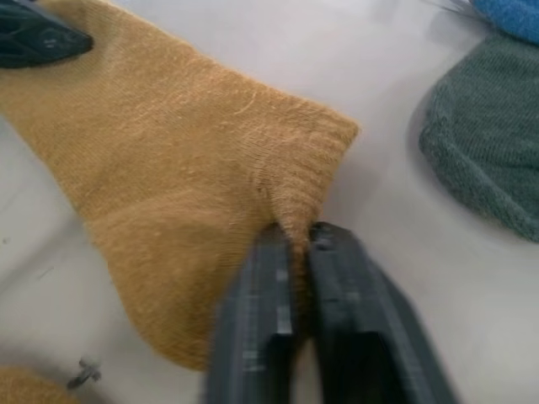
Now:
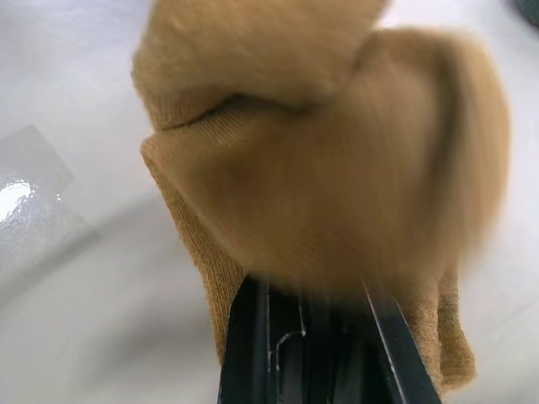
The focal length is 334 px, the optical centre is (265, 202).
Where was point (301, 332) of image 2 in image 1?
moved
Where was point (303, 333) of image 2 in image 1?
moved
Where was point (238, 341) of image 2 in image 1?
on the gripper
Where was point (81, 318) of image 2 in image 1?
out of view
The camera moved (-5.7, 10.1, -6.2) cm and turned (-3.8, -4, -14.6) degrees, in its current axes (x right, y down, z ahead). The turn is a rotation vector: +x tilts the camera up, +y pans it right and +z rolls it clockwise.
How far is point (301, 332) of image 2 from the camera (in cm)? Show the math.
Same point in image 1: it moved, so can't triangulate
Depth ≈ 6.3 cm
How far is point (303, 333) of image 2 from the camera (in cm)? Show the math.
Same point in image 1: it moved, so can't triangulate
Depth ≈ 6.3 cm
